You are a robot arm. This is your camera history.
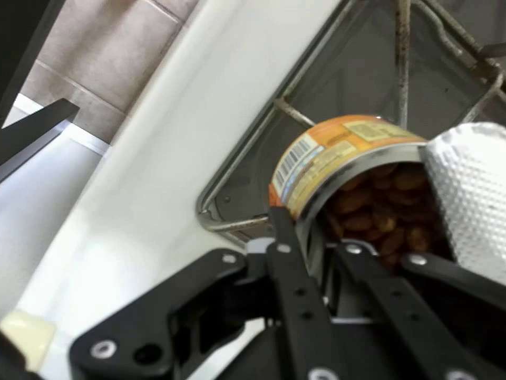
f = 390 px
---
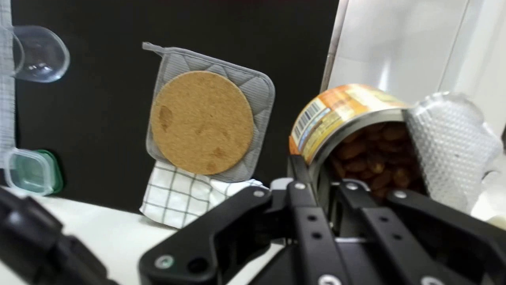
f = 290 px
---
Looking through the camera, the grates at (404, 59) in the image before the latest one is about 25.4 cm away.
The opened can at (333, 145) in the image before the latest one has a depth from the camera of 16.6 cm.
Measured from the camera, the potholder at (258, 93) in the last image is 50.3 cm away.
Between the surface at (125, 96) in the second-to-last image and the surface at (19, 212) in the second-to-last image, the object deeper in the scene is the surface at (125, 96) in the second-to-last image.
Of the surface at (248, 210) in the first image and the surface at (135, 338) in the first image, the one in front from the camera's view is the surface at (135, 338) in the first image.
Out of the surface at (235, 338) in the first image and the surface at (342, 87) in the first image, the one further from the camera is the surface at (342, 87) in the first image.
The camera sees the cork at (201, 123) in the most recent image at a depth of 51.0 cm.
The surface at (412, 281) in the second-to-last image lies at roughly 11.9 cm from the camera.
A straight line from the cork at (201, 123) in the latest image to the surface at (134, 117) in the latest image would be 13.6 cm long.
